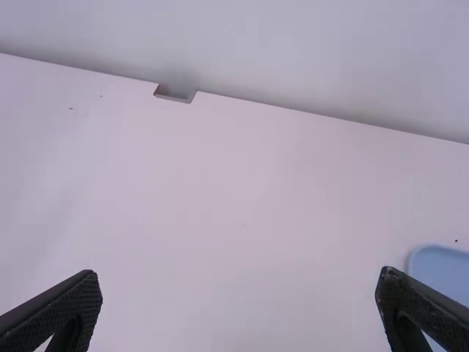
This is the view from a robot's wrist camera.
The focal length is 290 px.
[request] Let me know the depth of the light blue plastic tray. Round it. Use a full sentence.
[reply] The scene depth at the light blue plastic tray is 31 cm.
